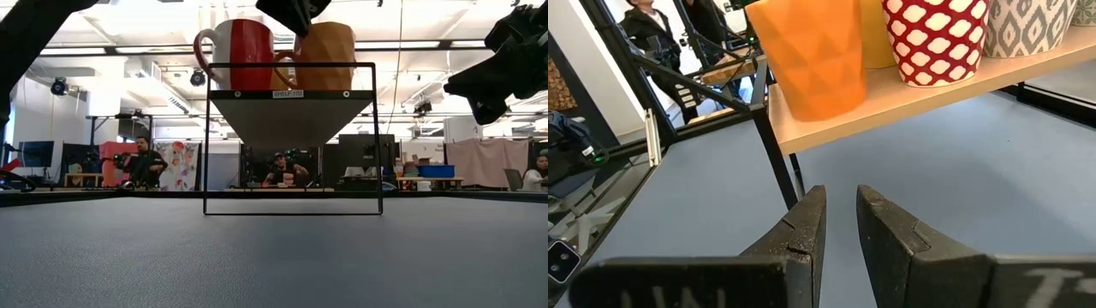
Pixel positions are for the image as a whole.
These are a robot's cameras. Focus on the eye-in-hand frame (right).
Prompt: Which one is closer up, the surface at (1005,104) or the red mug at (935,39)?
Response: The red mug at (935,39).

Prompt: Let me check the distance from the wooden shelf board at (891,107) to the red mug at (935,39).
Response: Approximately 6.0 centimetres.

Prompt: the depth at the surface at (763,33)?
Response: Approximately 19.2 centimetres.

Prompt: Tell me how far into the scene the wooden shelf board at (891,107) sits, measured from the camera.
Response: Approximately 21.7 centimetres.

